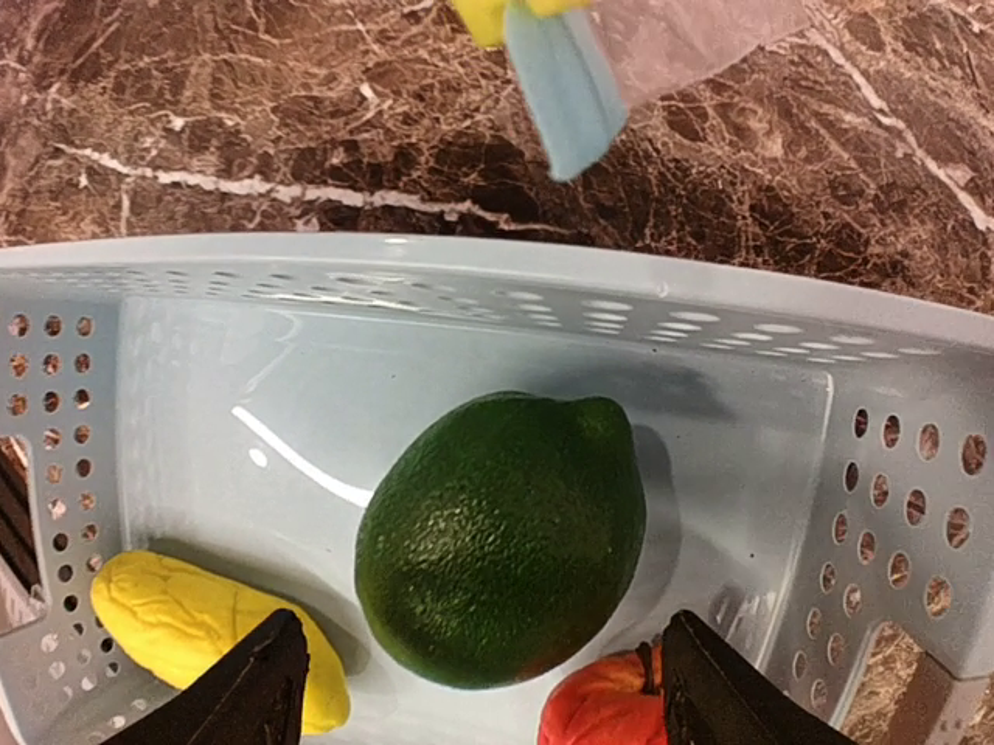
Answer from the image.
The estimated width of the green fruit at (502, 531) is 6.7 centimeters.
